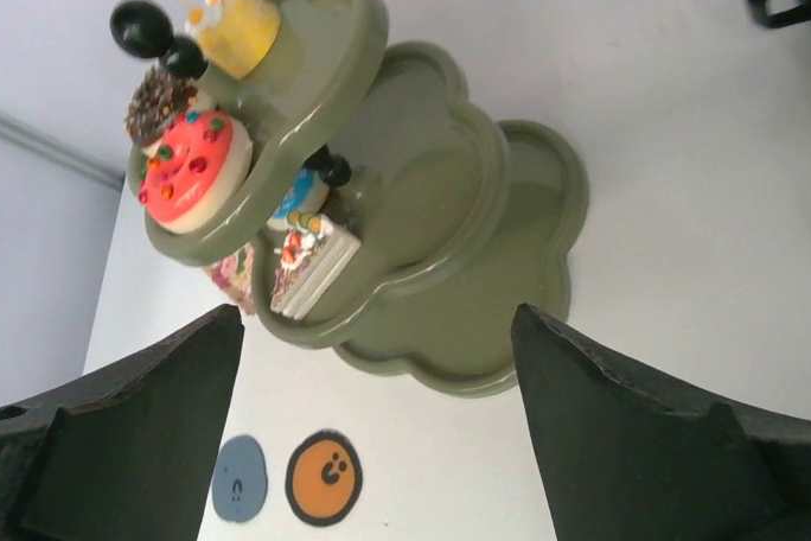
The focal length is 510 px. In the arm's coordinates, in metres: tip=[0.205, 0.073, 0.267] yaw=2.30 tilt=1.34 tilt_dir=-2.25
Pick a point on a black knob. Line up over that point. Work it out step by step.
Black knob: pixel (139, 19)
Where the gripper would land: (603, 403)
Offset right in the picture ~ -0.116 m
Offset up in the picture ~ 0.158 m
Picture right, in the arm's axes = (cos(yaw), sin(yaw)) = (cos(2.30), sin(2.30)) = (-0.666, 0.746)
Picture up, in the arm's axes = (-sin(yaw), cos(yaw)) = (-0.746, -0.666)
Move = offset right * picture right + offset up * picture up = -0.116 * (-0.666, 0.746) + 0.158 * (-0.746, -0.666) = (-0.041, -0.192) m
New position = tip + move = (0.205, 0.073) + (-0.041, -0.192) = (0.164, -0.119) m
Distance to move = sqrt((-0.041)**2 + (-0.192)**2) = 0.196 m
Already lined up (within 0.02 m)? 0.196 >= 0.02, so no
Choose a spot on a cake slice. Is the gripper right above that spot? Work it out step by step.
Cake slice: pixel (320, 244)
Where the gripper would land: (603, 403)
Offset right in the picture ~ -0.126 m
Offset up in the picture ~ 0.096 m
Picture right, in the arm's axes = (cos(yaw), sin(yaw)) = (cos(2.30), sin(2.30)) = (-0.666, 0.746)
Picture up, in the arm's axes = (-sin(yaw), cos(yaw)) = (-0.746, -0.666)
Move = offset right * picture right + offset up * picture up = -0.126 * (-0.666, 0.746) + 0.096 * (-0.746, -0.666) = (0.012, -0.158) m
New position = tip + move = (0.205, 0.073) + (0.012, -0.158) = (0.217, -0.085) m
Distance to move = sqrt(0.012**2 + (-0.158)**2) = 0.158 m
Lined up (within 0.02 m)? 0.158 >= 0.02, so no
